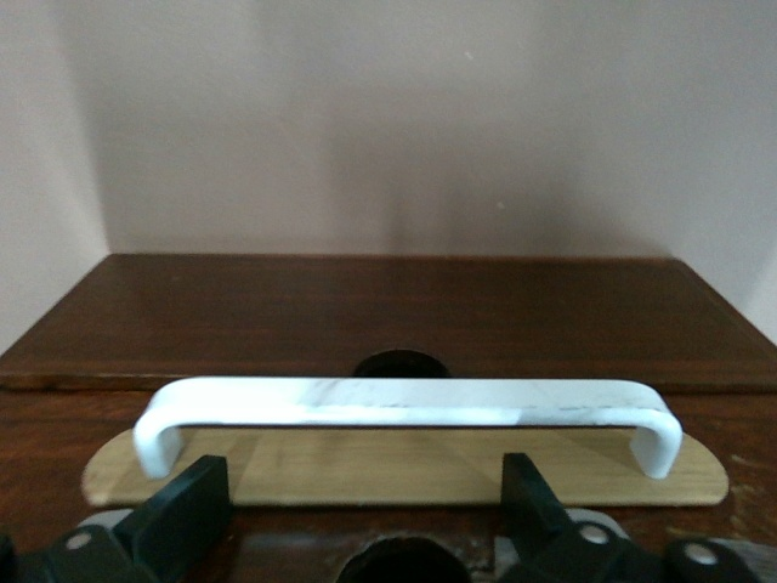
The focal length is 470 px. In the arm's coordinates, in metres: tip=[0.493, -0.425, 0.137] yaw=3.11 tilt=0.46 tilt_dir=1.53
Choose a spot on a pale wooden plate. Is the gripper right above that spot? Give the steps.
Pale wooden plate: pixel (401, 468)
Where the gripper would land: (375, 269)
Gap right in the image: about 0.014 m
Gap up in the image: about 0.011 m, ignoring height (the point only appears below the landing spot because of the viewpoint)
Image right, in the arm's axes = (cos(yaw), sin(yaw)) = (cos(3.11), sin(3.11)) = (-1.000, 0.032)
Image up, in the arm's axes = (-sin(yaw), cos(yaw)) = (-0.032, -1.000)
Move = gap right * image right + gap up * image up = 0.014 * (-1.000, 0.032) + 0.011 * (-0.032, -1.000) = (-0.014, -0.011) m
New position = tip + move = (0.493, -0.425) + (-0.014, -0.011) = (0.479, -0.436) m
Distance to move = sqrt((-0.014)^2 + (-0.011)^2) = 0.018 m
Lined up (within 0.02 m)? 0.018 < 0.02, so yes
